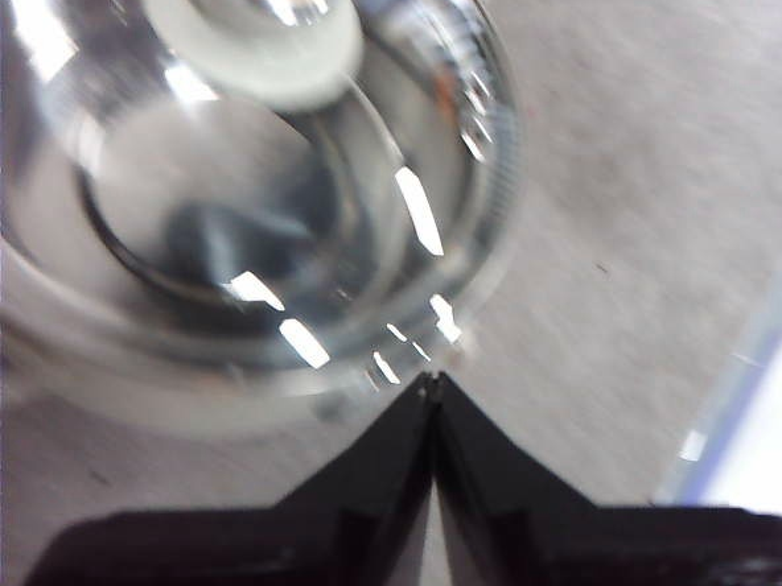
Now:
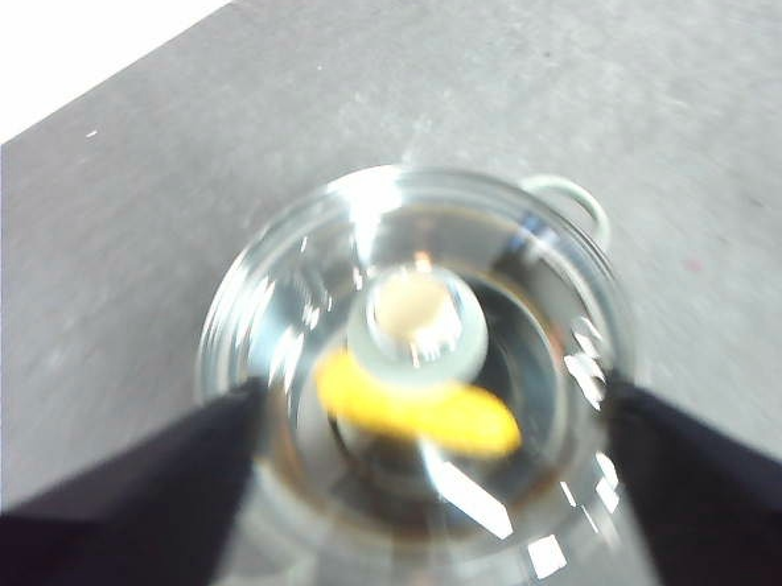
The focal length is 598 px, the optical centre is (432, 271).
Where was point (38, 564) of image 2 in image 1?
on the gripper
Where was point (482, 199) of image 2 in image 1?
out of view
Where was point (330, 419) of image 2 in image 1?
[80, 180]
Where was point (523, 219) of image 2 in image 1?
out of view
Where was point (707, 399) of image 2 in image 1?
[527, 241]
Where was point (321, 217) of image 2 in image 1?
out of view
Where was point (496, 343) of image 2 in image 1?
[328, 122]
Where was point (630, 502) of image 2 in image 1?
on the gripper
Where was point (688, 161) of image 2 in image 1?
[529, 10]
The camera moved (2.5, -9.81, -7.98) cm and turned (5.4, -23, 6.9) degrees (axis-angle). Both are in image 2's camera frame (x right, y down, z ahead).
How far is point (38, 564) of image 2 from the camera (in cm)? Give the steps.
Same point in image 1: it moves with the camera, so can't triangulate
Depth ≈ 6.4 cm
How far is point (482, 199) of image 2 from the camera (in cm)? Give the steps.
Same point in image 1: out of view, so can't triangulate
Depth ≈ 37.6 cm
